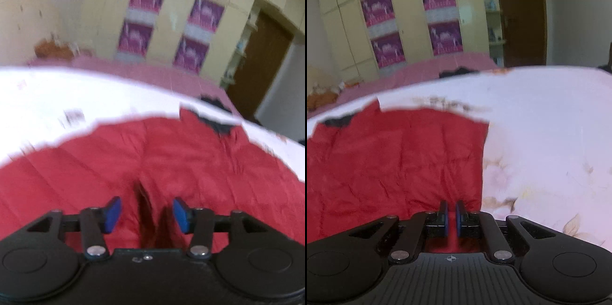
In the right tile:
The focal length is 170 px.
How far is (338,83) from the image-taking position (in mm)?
1839

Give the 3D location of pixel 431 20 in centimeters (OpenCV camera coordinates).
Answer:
(-32.6, -161.8, 168.2)

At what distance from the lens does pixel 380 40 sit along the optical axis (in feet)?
5.704

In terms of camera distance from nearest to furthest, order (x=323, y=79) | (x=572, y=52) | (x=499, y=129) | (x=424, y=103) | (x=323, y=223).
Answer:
(x=323, y=223)
(x=499, y=129)
(x=424, y=103)
(x=323, y=79)
(x=572, y=52)

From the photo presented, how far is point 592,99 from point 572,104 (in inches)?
3.84

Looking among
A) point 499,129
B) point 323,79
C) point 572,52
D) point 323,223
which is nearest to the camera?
point 323,223

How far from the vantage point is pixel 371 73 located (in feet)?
6.593

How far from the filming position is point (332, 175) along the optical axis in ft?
0.745

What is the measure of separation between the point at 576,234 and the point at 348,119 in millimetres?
481

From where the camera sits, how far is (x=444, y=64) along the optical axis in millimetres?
1492

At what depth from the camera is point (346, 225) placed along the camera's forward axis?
162 millimetres

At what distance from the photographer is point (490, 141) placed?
0.259 metres

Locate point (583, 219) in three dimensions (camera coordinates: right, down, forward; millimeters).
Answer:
(138, 71, 148)

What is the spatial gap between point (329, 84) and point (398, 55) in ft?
3.153

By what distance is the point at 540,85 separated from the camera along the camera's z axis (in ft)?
1.301

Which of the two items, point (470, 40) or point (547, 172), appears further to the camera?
point (470, 40)

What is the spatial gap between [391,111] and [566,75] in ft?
1.718

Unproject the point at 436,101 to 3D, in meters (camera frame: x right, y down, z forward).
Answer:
(-0.050, -0.114, 0.378)

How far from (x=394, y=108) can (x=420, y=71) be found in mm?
1238

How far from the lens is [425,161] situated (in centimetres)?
22.4

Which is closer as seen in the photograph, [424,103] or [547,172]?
[547,172]

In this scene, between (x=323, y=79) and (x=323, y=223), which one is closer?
(x=323, y=223)

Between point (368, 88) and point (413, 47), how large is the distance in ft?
2.881
